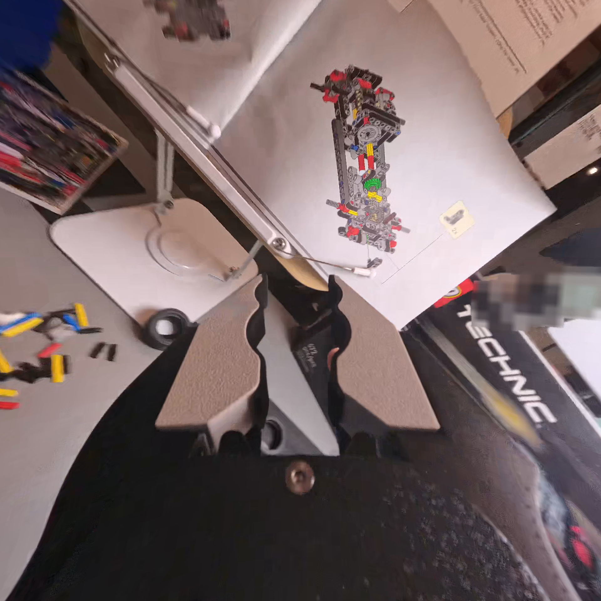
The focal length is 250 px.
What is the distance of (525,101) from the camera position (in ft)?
15.329

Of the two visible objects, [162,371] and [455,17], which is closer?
[162,371]

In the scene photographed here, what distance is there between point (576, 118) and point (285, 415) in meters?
2.602

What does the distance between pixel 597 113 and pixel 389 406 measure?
102.57 inches

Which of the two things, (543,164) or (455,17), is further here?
(543,164)

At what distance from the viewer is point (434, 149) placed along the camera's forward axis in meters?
0.207

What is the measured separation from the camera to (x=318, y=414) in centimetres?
36.5

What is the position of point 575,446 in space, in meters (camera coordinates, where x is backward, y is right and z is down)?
(-0.211, 0.230, 0.122)

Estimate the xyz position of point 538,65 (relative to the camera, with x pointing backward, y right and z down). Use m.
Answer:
(-0.203, 0.192, -0.190)

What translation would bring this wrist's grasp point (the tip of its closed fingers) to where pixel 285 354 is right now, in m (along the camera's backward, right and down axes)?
(-0.234, -0.022, 0.097)

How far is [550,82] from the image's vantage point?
4510mm

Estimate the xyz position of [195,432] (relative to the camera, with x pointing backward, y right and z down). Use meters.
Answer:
(-0.061, -0.026, 0.032)

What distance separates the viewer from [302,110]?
0.200 meters

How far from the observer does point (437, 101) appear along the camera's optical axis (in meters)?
0.198

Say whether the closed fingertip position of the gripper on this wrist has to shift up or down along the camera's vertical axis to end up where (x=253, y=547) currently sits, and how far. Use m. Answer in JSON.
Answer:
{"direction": "down", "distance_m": 0.055}

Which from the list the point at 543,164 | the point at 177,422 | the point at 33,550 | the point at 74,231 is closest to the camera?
the point at 177,422

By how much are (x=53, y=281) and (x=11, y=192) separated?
108mm

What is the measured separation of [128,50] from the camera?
0.196 meters

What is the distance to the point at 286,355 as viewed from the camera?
0.387m

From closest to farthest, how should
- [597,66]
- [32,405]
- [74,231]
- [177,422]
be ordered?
[177,422], [32,405], [74,231], [597,66]

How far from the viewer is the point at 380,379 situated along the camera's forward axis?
0.074 meters

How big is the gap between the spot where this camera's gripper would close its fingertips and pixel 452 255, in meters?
0.164

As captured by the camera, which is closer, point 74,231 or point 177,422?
point 177,422

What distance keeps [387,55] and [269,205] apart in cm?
14.1

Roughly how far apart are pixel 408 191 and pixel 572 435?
0.810ft

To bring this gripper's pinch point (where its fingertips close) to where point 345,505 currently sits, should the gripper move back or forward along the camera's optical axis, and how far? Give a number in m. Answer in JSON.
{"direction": "back", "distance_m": 0.107}

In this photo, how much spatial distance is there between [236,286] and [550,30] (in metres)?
0.401
